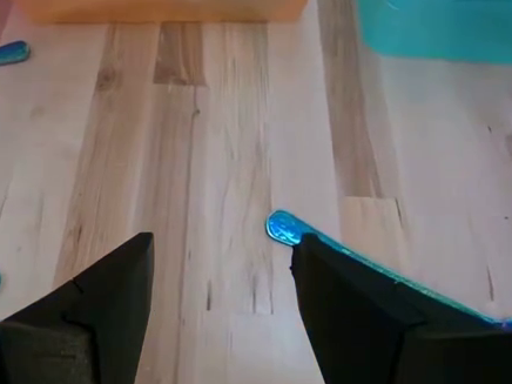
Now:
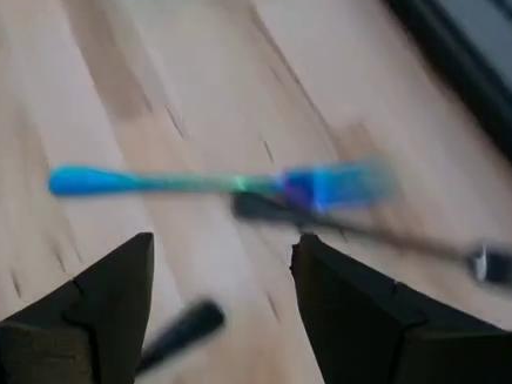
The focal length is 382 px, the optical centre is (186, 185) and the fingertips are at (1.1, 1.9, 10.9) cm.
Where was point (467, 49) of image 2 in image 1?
out of view
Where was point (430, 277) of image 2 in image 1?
out of view
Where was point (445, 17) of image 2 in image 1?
out of view
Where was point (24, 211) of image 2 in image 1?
[236, 235]
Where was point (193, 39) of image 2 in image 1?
[440, 141]
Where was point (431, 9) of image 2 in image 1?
out of view
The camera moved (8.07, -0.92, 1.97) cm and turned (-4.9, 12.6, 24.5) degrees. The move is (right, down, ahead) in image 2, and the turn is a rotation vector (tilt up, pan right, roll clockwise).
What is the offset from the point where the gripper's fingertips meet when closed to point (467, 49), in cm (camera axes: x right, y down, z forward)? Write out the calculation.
Same point in image 1: out of view, so can't triangulate
Estimated depth ≈ 25.2 cm
Right of the camera ≈ 18.8 cm
Down from the camera ≈ -9.1 cm
From the fingertips = (right, down, depth) − fingertips = (18.8, -9.1, 25.2) − (1.1, 1.9, 10.9) = (17.7, -11.0, 14.3) cm
Between the fingers? no
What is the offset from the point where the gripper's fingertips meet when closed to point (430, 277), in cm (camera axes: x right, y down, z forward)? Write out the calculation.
Same point in image 1: out of view, so can't triangulate
Estimated depth ≈ 21.5 cm
Right of the camera ≈ 13.9 cm
Down from the camera ≈ 5.2 cm
From the fingertips = (right, down, depth) − fingertips = (13.9, 5.2, 21.5) − (1.1, 1.9, 10.9) = (12.8, 3.3, 10.6) cm
Between the fingers? no
